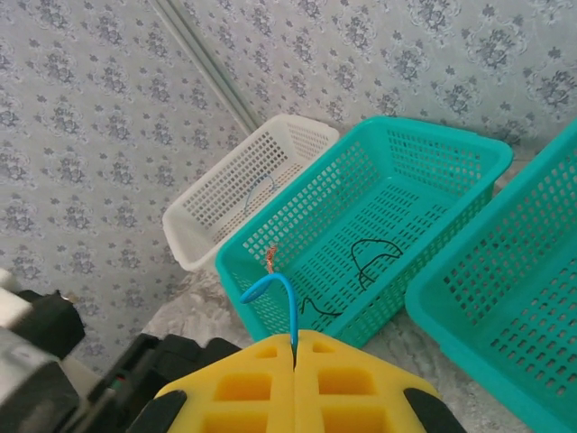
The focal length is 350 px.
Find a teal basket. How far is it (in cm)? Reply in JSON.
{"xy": [363, 218], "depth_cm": 57.5}
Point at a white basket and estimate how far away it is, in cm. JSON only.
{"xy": [265, 162], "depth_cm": 80.3}
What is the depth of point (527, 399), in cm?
23.1
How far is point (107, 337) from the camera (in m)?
0.710
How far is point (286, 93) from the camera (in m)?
0.712
